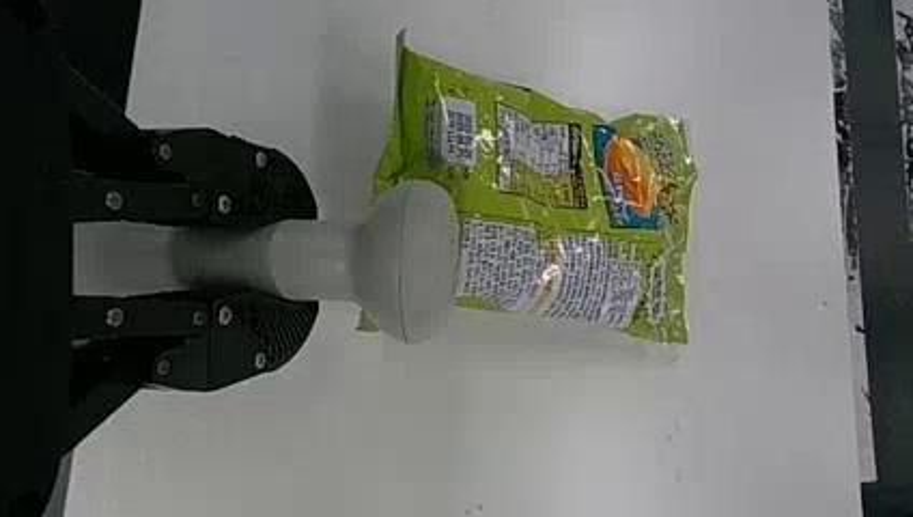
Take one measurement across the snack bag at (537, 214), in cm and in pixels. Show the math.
Actual size ~ 13.8 cm
Endpoints: (520, 312), (558, 104)
Apparent size = sqrt((558 - 520)**2 + (312 - 104)**2) = 211 px
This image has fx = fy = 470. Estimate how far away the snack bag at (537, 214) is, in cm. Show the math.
Distance = focal length * actual size / apparent size = 470 * 13.8 / 211 = 30.7 cm
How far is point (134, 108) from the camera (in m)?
0.25
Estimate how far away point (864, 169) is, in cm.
173.9
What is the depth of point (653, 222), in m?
0.31
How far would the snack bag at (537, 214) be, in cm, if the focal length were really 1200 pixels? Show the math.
Distance = focal length * actual size / apparent size = 1200 * 13.8 / 211 = 78.5 cm
